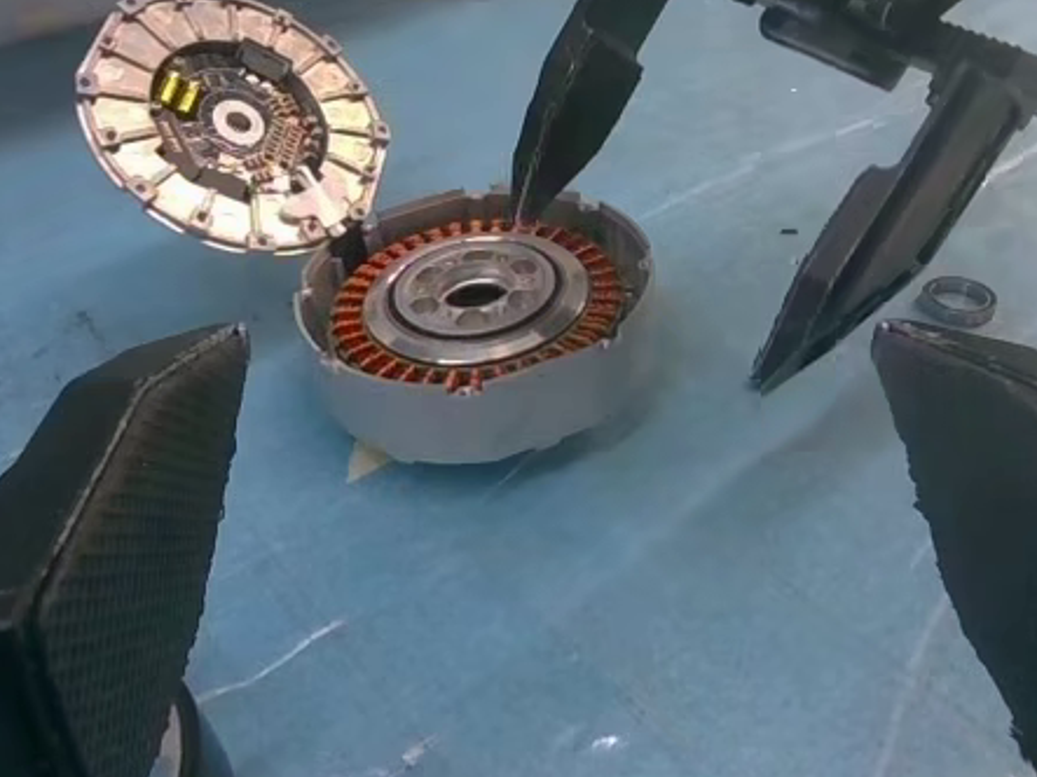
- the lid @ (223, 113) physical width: 4 inches
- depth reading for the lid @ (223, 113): 11 inches
